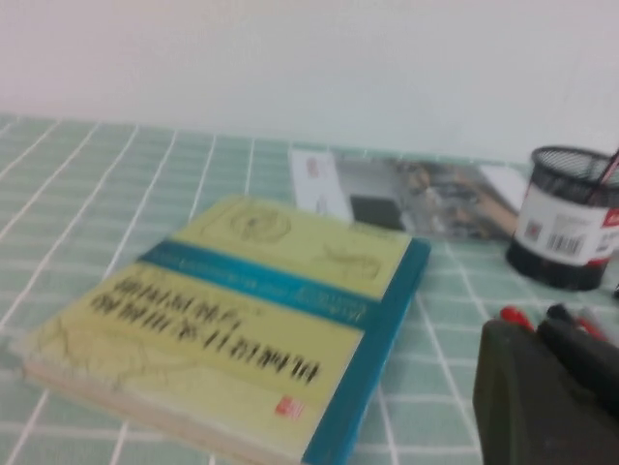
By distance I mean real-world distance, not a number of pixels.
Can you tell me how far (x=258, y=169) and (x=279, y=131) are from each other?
4.73 inches

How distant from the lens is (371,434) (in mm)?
312

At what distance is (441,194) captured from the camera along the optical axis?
64.3cm

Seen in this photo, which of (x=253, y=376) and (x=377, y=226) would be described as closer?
(x=253, y=376)

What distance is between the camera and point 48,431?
29.0 cm

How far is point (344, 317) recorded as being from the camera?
1.203 ft

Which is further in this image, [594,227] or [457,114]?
[457,114]

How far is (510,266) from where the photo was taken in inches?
19.70

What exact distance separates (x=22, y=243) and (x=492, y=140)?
0.583m

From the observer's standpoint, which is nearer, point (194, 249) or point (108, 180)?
point (194, 249)

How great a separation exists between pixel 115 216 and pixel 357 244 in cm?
20.9

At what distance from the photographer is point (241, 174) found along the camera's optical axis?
24.61 inches

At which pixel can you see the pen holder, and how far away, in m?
[566,218], 0.442 m

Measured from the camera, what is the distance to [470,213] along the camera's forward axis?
59.9cm

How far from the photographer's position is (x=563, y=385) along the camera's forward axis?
8.5 centimetres

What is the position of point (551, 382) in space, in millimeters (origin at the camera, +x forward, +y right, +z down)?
(86, 36, 21)

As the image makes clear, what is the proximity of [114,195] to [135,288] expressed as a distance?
0.198 meters

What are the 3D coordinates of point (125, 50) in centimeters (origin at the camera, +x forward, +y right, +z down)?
(68.9, -20.7, -22.1)
